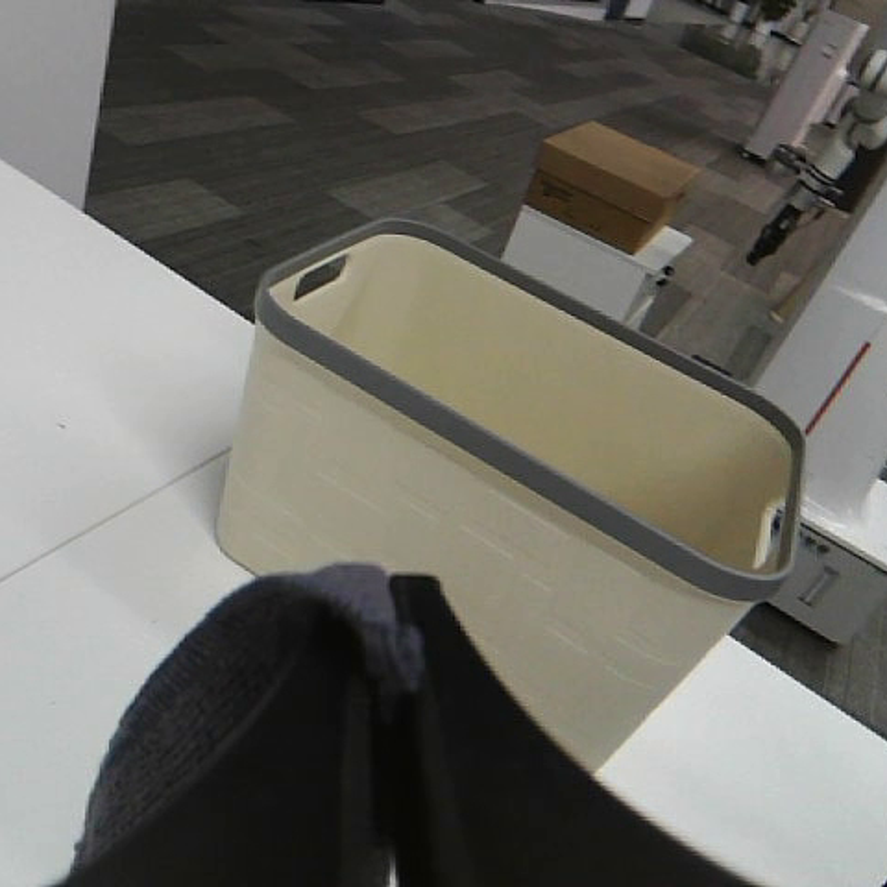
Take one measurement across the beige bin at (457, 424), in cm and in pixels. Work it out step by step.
Real span ≈ 32.0 cm
Edges: (255, 337), (737, 619)
Span in pixels = sqrt((737 - 255)^2 + (619 - 337)^2) = 558 px
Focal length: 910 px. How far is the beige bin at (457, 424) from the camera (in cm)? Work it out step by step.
Distance from the camera = focal length * real span / span in pixels = 910 * 32.0 / 558 = 52.2 cm
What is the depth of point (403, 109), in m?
4.29
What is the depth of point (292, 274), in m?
0.61
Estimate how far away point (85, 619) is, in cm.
58.0
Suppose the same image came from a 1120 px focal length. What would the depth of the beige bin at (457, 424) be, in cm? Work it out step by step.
Distance from the camera = focal length * real span / span in pixels = 1120 * 32.0 / 558 = 64.2 cm
